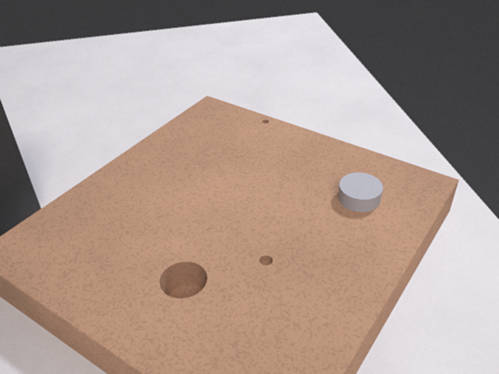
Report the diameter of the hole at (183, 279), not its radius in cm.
2 centimeters.
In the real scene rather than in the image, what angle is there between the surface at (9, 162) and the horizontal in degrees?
90 degrees.
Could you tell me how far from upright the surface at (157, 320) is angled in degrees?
90 degrees.
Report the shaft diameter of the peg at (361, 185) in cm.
2 centimeters.
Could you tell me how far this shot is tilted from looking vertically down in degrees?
51 degrees.
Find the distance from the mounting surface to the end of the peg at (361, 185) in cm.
1 centimeter.
